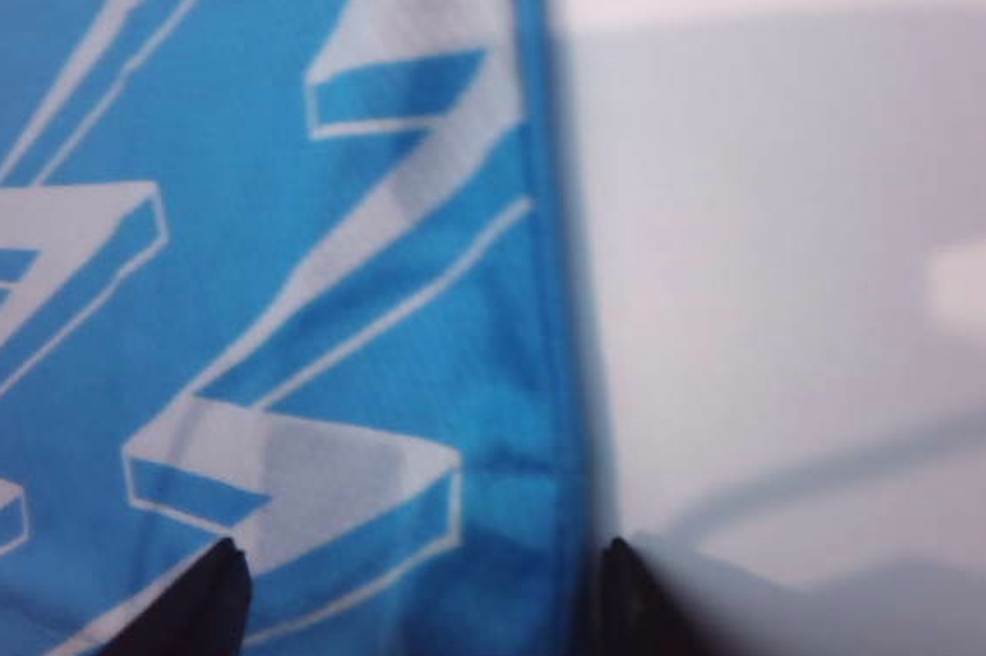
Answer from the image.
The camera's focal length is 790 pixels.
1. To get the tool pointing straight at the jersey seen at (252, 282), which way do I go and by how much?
0.039 m left, 0.002 m up
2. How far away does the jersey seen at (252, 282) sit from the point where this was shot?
0.148 m
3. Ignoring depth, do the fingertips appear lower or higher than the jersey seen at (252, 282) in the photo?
lower
